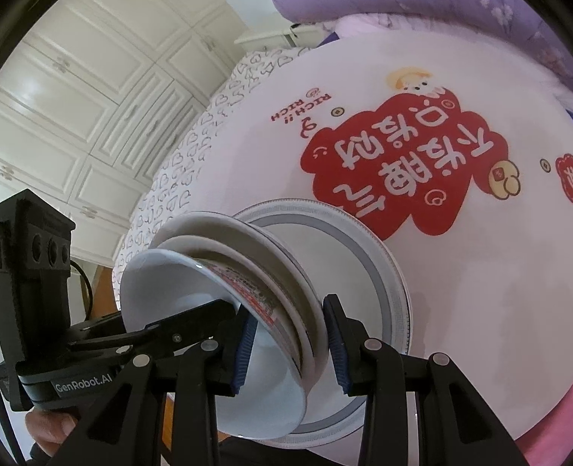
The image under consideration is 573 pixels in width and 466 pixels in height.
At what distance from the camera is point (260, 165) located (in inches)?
10.90

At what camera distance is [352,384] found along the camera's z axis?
6.0cm

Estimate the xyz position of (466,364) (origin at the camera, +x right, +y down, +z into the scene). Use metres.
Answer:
(0.142, 0.102, 0.119)

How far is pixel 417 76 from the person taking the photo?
0.706 feet

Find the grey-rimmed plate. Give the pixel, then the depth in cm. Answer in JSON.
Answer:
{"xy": [383, 264], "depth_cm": 14.0}

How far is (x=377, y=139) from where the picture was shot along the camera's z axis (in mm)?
216

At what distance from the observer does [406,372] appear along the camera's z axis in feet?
0.202

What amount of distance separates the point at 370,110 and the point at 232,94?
1.246m

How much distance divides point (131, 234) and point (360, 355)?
159.7cm

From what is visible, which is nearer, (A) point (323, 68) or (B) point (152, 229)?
(A) point (323, 68)

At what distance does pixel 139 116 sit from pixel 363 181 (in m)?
1.744

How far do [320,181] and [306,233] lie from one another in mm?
72

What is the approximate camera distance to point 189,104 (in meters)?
1.494

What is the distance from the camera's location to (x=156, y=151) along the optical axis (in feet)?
4.966

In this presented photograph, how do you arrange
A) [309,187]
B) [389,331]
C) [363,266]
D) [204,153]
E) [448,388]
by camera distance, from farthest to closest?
[204,153], [309,187], [363,266], [389,331], [448,388]

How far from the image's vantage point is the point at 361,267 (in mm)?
154

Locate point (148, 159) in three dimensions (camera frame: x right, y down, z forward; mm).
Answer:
(-1059, -576, 1499)

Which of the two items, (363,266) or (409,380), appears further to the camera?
(363,266)
